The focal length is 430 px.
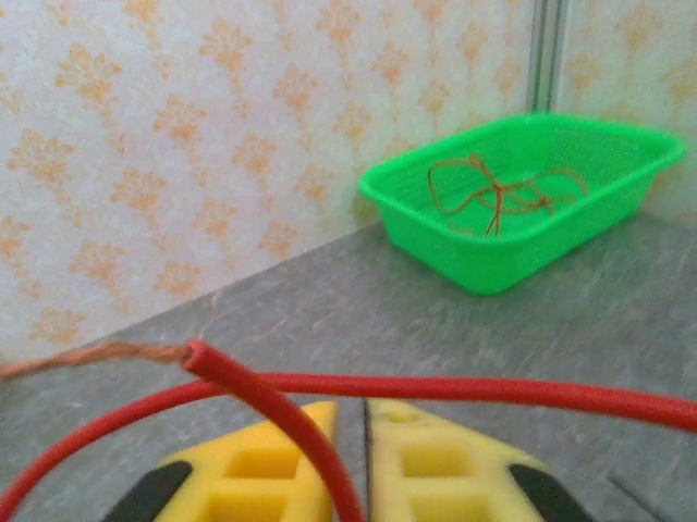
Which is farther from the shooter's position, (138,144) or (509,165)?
(509,165)

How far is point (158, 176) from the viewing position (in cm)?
49.0

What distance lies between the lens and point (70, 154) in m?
0.439

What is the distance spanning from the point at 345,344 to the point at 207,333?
170 mm

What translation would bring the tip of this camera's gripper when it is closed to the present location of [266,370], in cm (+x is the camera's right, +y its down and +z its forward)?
(-8.1, 7.7, 34.9)

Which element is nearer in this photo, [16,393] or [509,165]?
[16,393]

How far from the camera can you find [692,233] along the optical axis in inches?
20.82

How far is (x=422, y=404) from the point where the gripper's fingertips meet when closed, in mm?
309

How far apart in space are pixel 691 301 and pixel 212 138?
547 mm

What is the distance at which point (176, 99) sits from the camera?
0.466m

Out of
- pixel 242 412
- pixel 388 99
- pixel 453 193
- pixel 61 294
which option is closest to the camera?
pixel 242 412

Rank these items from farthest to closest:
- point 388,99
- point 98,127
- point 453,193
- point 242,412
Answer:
point 453,193, point 388,99, point 98,127, point 242,412

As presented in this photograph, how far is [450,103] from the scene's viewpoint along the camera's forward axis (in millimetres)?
650

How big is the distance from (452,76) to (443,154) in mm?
116

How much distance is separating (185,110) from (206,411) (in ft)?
1.060

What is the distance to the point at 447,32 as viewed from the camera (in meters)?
0.594

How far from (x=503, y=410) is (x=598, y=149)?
0.456 metres

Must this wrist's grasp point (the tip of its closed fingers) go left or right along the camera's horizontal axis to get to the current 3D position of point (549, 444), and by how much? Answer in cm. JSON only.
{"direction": "right", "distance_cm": 16.0}

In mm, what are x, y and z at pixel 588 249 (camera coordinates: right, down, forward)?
(307, -16, 532)

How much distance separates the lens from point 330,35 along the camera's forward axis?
518 millimetres

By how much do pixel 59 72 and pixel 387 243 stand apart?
0.423m

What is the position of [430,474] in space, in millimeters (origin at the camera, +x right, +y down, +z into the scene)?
(15, 36, 72)

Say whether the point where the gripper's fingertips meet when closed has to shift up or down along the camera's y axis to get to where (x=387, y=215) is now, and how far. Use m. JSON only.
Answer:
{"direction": "up", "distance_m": 0.093}

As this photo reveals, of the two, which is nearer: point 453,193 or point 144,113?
point 144,113

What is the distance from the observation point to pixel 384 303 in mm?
504

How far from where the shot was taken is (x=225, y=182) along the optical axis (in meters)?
0.531

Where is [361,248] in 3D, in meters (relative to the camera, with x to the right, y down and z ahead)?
(0.025, -0.019, 0.613)
